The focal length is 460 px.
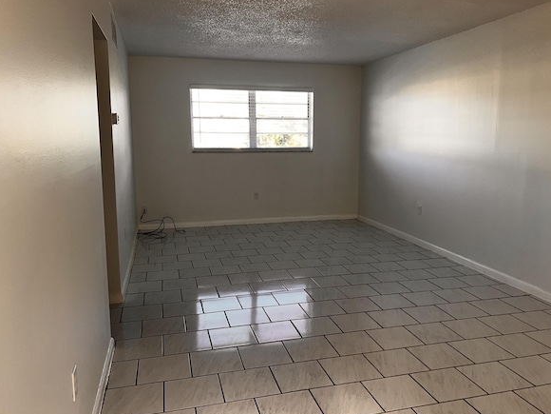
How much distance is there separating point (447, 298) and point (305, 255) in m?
1.67

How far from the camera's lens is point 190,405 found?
7.19ft

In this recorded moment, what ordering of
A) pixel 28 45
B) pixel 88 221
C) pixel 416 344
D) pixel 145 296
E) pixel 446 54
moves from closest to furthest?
1. pixel 28 45
2. pixel 88 221
3. pixel 416 344
4. pixel 145 296
5. pixel 446 54

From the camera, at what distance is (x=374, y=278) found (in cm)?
412

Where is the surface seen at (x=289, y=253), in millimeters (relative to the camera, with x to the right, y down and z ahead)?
(150, 505, 4970)

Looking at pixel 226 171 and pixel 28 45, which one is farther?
pixel 226 171

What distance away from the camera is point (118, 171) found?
3707mm

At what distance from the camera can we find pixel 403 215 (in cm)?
571

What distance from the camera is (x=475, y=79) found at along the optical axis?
427cm

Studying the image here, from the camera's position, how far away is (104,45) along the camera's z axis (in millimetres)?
3141

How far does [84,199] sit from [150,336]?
1223mm

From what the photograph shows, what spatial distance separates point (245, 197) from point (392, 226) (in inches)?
82.6

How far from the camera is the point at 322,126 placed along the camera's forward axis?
22.0 ft

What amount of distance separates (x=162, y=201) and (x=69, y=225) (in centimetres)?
462

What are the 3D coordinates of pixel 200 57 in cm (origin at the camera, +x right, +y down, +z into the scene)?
(-98, -195, 602)

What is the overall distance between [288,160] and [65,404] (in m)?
5.38

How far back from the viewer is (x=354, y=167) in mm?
6957

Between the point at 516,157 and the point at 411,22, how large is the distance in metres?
1.49

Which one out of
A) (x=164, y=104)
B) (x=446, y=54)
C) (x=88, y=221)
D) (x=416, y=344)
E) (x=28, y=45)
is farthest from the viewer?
(x=164, y=104)

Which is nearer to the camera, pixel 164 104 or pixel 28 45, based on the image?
pixel 28 45

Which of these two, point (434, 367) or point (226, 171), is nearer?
point (434, 367)

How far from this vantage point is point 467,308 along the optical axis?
340 cm

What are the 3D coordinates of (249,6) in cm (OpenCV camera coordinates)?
(-20, -156, 358)
